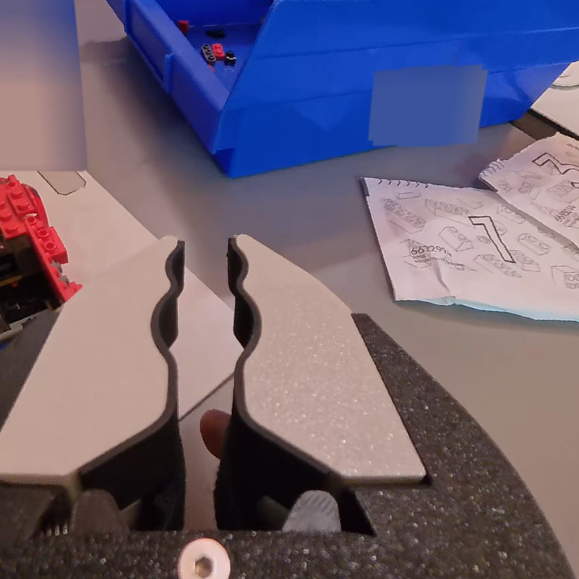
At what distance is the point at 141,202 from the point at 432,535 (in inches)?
8.00

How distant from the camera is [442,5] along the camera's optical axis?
0.21 m

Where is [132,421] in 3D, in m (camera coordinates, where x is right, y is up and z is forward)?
(-0.026, -0.021, 0.068)

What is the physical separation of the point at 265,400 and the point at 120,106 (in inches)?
10.19

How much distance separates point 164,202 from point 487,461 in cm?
19.6

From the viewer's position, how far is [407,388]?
8.3 cm

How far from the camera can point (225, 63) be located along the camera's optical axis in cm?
32.5

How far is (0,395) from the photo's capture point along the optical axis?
68 millimetres

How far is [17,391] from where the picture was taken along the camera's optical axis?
0.07m

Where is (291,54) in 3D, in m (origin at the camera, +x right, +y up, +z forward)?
(-0.001, 0.106, 0.191)

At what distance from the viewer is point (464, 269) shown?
9.74 inches

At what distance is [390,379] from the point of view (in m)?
0.08

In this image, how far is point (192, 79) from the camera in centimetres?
21.2

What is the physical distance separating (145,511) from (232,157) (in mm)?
174

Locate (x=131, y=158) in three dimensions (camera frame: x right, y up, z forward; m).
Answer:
(-0.095, 0.078, 0.238)

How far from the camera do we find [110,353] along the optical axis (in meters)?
0.08
